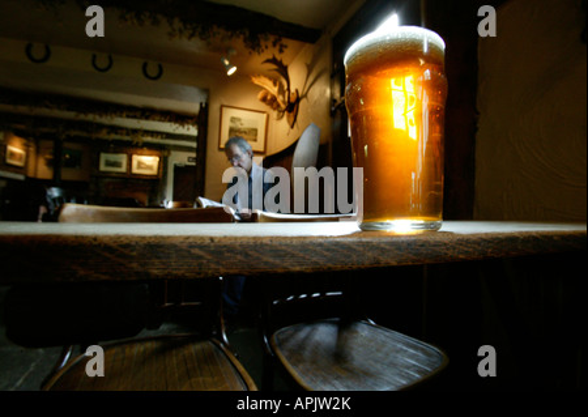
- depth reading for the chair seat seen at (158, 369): 693 mm.
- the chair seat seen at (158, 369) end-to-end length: 386 mm.
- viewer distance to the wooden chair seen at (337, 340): 830 mm.
